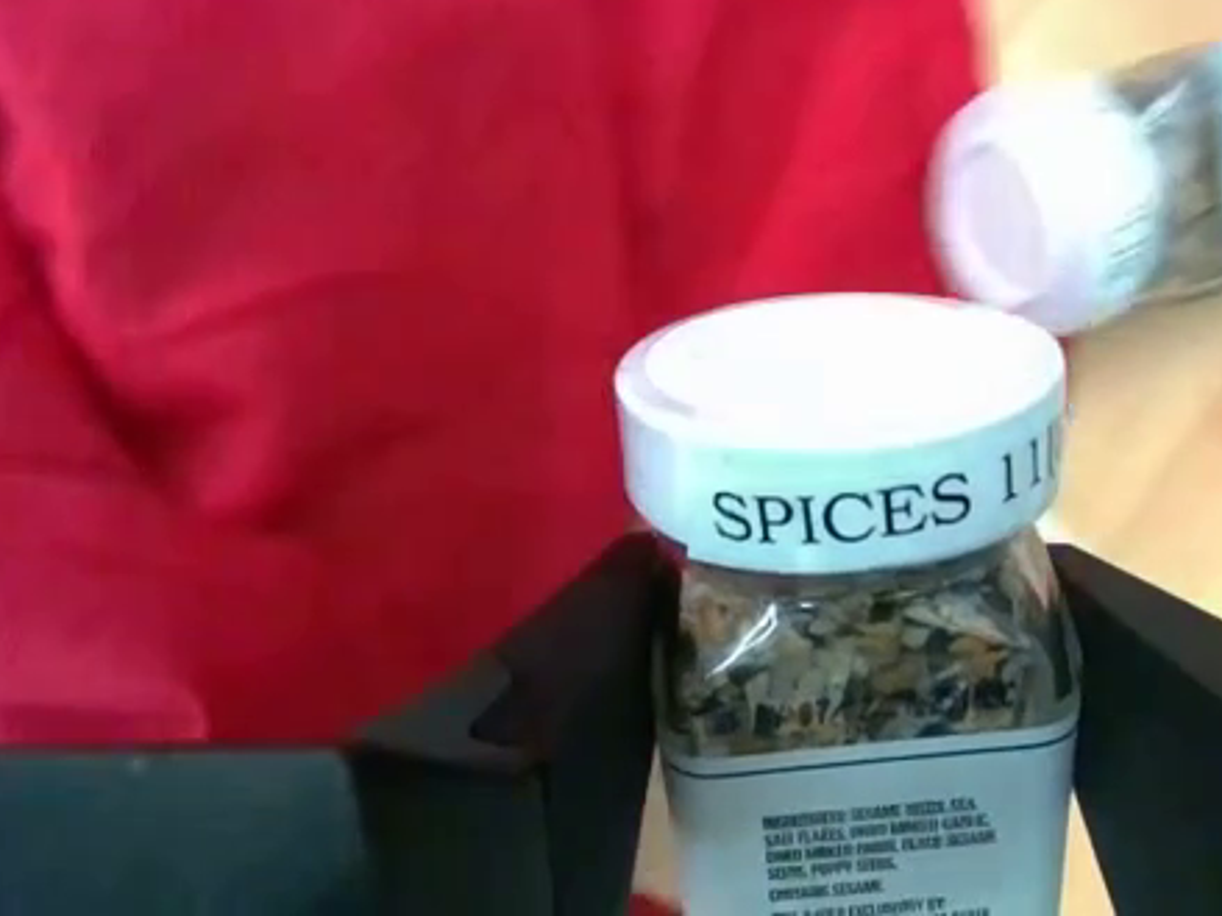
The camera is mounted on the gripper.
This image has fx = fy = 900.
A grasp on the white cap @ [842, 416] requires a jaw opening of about 4.1 centimeters.
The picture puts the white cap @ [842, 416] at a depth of 8.1 centimeters.
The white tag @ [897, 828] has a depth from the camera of 8.7 centimeters.
